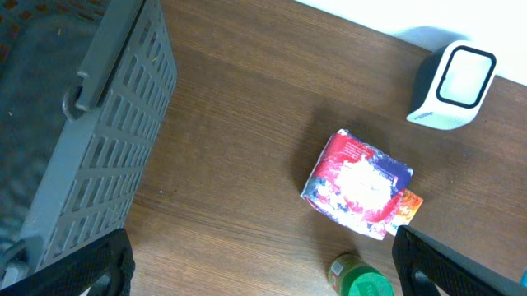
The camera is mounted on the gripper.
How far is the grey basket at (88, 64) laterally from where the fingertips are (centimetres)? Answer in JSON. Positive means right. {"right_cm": -11.2}
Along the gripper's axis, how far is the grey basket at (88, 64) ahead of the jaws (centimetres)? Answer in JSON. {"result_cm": 10.3}
